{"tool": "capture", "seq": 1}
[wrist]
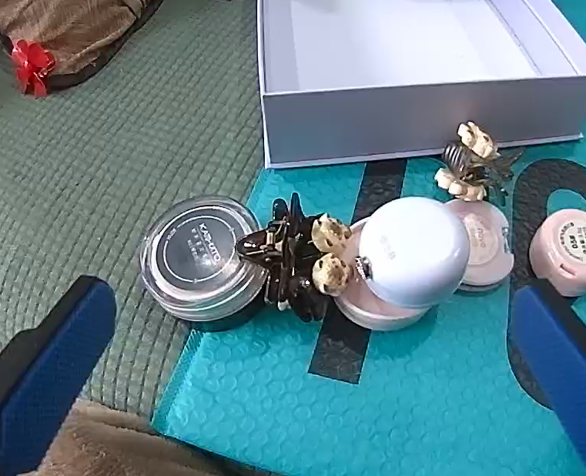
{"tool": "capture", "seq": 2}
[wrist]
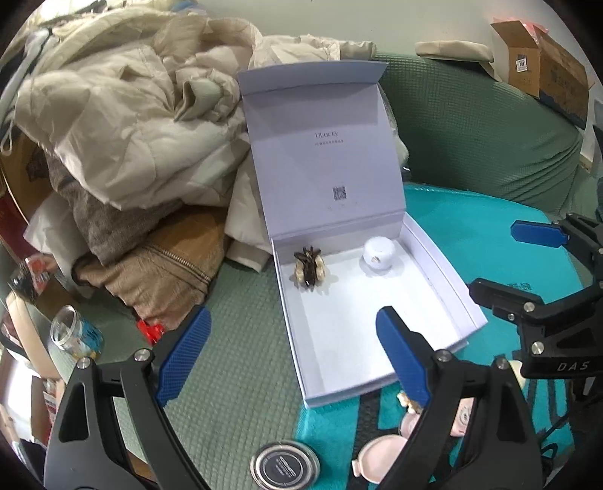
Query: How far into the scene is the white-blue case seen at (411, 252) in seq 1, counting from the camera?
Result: It's 19.4 cm away.
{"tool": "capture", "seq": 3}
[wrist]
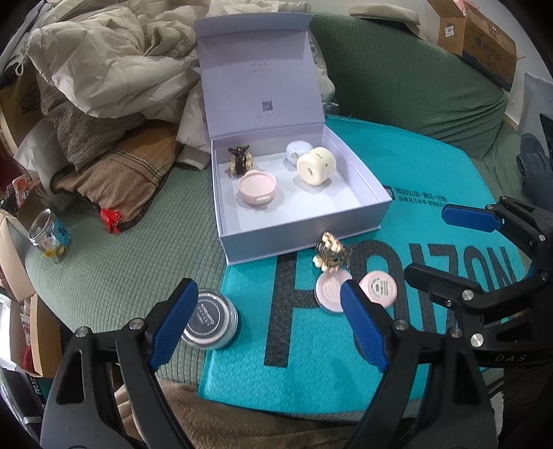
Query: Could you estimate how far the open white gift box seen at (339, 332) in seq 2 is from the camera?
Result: It's roughly 26.9 cm from the lens.
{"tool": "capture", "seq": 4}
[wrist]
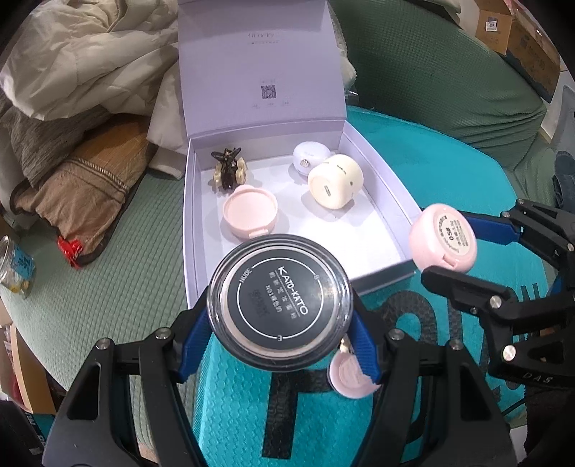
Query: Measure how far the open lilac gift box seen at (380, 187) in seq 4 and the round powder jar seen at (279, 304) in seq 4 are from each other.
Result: Looks like 21.3 cm.
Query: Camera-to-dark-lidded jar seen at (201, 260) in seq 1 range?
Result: The depth is 22.7 cm.
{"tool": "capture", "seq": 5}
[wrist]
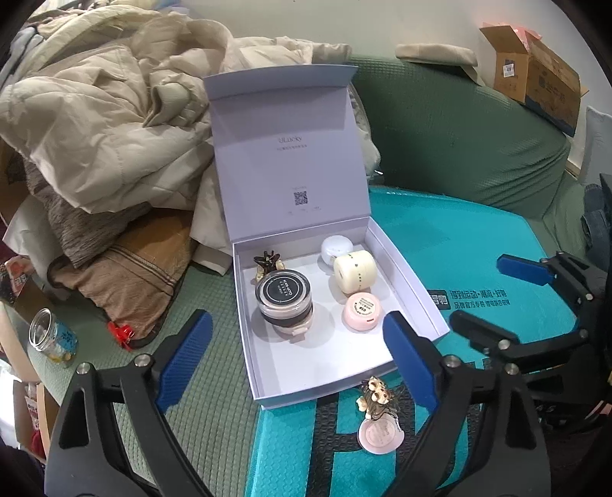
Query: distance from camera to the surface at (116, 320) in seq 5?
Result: Looks like 27.0 cm.
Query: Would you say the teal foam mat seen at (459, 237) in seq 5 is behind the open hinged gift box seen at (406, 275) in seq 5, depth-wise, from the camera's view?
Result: Yep.
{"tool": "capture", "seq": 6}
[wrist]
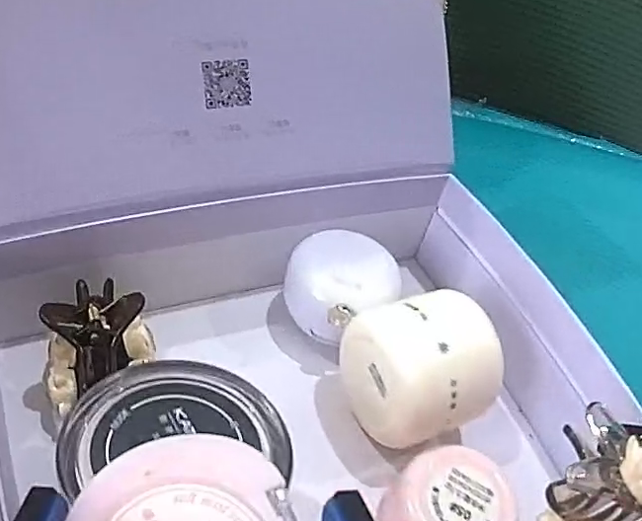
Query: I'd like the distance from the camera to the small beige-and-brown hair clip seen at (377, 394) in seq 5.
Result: Close to 18.7 cm.
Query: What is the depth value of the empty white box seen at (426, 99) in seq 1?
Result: 24.7 cm or so.
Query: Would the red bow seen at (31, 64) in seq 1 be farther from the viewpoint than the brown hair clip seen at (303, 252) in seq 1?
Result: Yep.
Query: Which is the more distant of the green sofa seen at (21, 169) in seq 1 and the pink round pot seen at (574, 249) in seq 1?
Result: The green sofa is further.
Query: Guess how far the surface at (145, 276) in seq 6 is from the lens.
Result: I'd estimate 23.7 cm.
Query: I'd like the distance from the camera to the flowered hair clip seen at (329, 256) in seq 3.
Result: The camera is 22.1 cm from the flowered hair clip seen at (329, 256) in seq 3.
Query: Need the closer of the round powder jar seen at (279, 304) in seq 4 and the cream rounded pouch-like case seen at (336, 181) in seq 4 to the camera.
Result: The round powder jar is in front.
